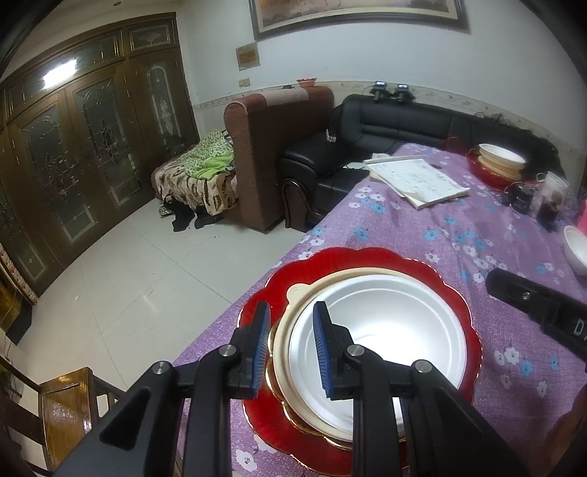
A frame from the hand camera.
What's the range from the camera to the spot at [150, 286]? 1.3 m
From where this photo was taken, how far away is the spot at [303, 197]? 1.4 m
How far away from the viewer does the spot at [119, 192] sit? 2.1 m
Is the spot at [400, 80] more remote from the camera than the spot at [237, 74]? nope
